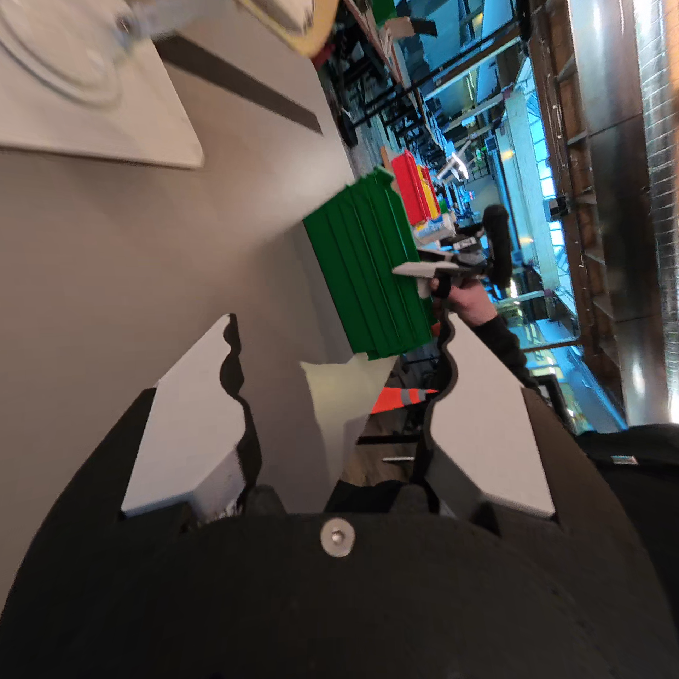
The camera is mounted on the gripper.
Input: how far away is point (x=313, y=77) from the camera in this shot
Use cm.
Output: 69.5
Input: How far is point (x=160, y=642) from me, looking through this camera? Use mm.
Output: 39
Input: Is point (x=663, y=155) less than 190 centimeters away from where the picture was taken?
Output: no
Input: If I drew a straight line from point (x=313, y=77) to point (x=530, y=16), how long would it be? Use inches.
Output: 135.7
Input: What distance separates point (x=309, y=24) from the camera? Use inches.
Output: 9.5
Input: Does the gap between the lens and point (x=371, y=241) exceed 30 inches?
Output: no
